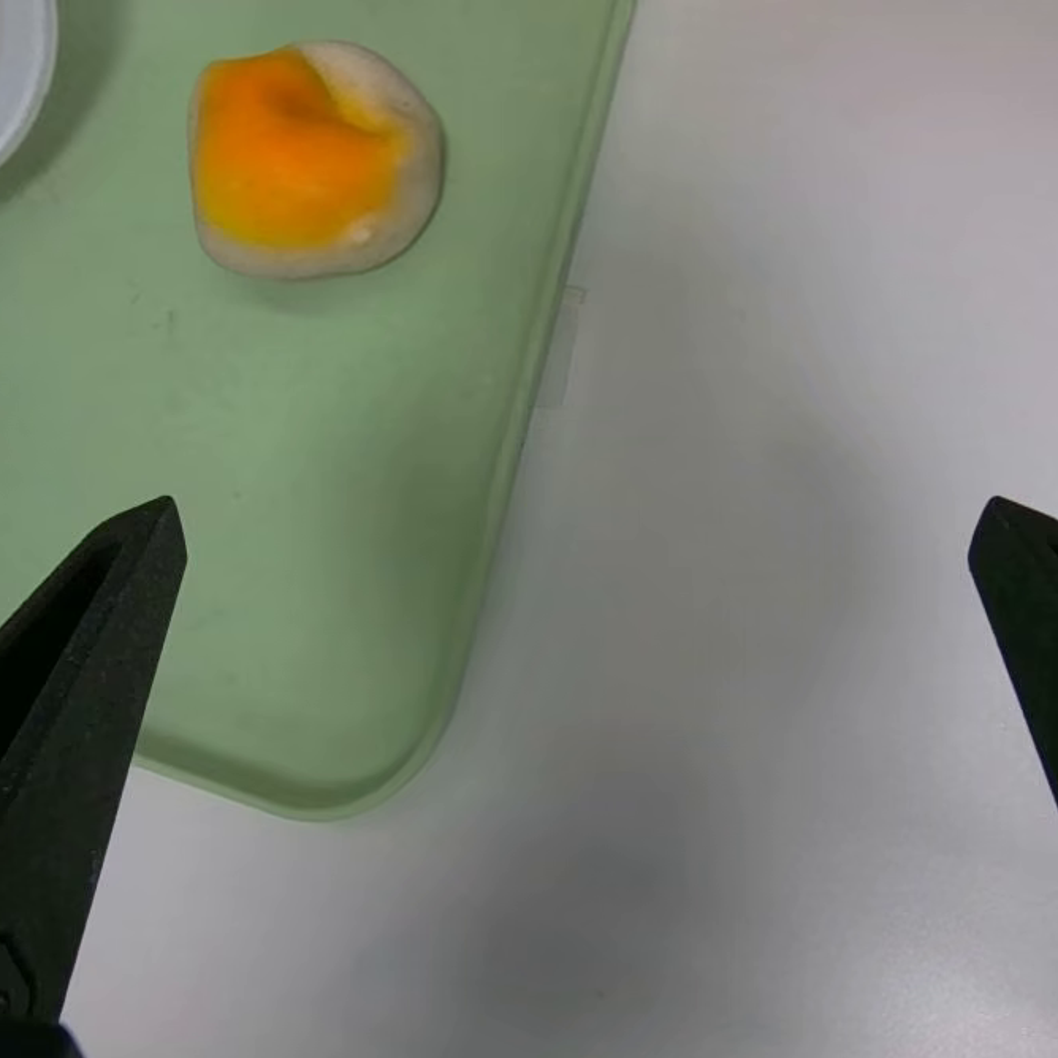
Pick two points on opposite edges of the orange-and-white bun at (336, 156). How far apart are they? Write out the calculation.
Physical span ≈ 5.9 cm
Edges: (190, 171), (442, 146)
Apparent span = sqrt((442 - 190)^2 + (171 - 146)^2) = 253 px
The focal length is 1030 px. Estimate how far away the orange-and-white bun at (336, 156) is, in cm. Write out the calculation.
Distance = focal length * physical span / apparent span = 1030 * 5.9 / 253 = 24.0 cm
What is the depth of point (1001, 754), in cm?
21.1
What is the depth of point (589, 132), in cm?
25.0
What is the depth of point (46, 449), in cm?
28.8
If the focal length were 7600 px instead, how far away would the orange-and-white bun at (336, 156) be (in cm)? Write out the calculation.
Distance = focal length * physical span / apparent span = 7600 * 5.9 / 253 = 177.2 cm
